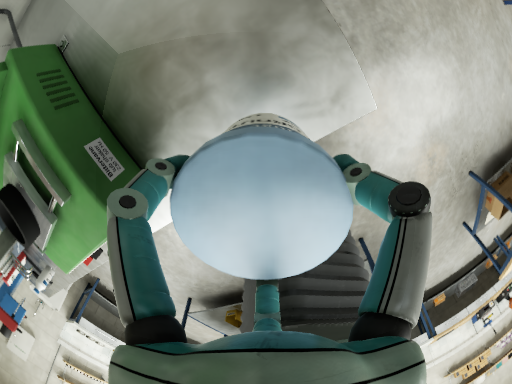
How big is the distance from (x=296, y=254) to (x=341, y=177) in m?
0.057

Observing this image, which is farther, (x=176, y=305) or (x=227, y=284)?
(x=176, y=305)

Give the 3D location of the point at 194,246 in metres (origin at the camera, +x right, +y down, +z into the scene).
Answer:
(-0.039, 0.035, 0.124)

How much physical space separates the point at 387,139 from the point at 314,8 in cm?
126.2

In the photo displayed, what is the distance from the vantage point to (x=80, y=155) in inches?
8.20

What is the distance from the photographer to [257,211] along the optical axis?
10.5 centimetres

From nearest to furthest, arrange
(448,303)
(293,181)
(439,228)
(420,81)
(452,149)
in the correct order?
(293,181) → (420,81) → (452,149) → (439,228) → (448,303)

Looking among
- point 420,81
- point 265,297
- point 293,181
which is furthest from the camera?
point 420,81

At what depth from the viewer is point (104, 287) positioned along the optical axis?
2.494m

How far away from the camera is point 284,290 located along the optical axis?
37.6cm

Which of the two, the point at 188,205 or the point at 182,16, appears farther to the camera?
the point at 182,16

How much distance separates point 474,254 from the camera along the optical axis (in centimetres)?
192.7

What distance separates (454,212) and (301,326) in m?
2.378

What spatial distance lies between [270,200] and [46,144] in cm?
31.1

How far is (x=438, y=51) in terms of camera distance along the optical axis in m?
0.754

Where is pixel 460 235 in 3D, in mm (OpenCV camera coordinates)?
(2659, 566, 1653)

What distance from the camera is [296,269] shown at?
0.130 meters

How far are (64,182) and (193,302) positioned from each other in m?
2.659

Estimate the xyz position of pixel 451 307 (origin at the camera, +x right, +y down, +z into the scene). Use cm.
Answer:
(354.7, 209.5, 203.1)

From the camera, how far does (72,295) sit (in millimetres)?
2136

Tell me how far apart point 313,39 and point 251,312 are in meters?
0.571

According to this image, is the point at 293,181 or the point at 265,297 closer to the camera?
the point at 293,181

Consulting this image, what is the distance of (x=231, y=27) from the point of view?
21.0 centimetres
